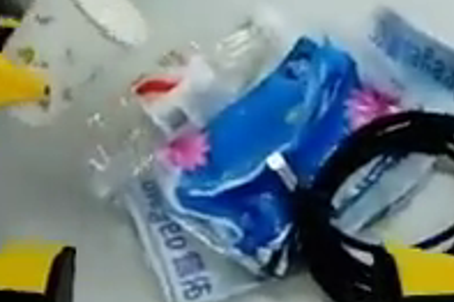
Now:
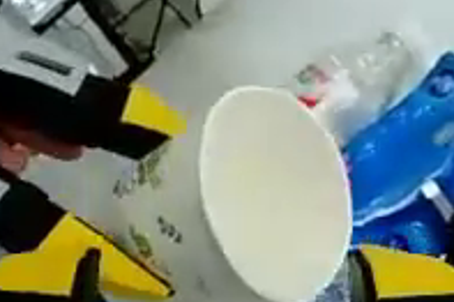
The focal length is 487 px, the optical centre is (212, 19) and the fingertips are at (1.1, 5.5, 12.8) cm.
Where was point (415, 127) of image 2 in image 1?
[270, 107]
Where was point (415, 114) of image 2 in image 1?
[271, 94]
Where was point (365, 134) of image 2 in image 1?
[224, 115]
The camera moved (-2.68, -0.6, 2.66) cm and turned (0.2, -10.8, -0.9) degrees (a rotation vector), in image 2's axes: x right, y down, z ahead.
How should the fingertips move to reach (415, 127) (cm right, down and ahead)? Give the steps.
In image 1: (270, 107)
Lens distortion: too large to triangulate
Depth by eye ≈ 25.9 cm
Right of the camera ≈ 11.8 cm
Down from the camera ≈ 6.3 cm
Offset = (right, down, depth) − fingertips = (11.8, 6.3, 25.9) − (1.1, 5.5, 12.8) = (10.7, 0.8, 13.1) cm
If I closed now, would that point be between the fingertips? no
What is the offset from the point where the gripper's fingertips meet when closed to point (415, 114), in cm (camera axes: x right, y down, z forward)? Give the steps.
In image 1: (271, 94)
Lens distortion: too large to triangulate
Depth by eye ≈ 26.7 cm
Right of the camera ≈ 12.1 cm
Down from the camera ≈ 5.6 cm
Offset = (right, down, depth) − fingertips = (12.1, 5.6, 26.7) − (1.1, 5.5, 12.8) = (11.0, 0.1, 13.9) cm
If I closed now, would that point be between the fingertips? no
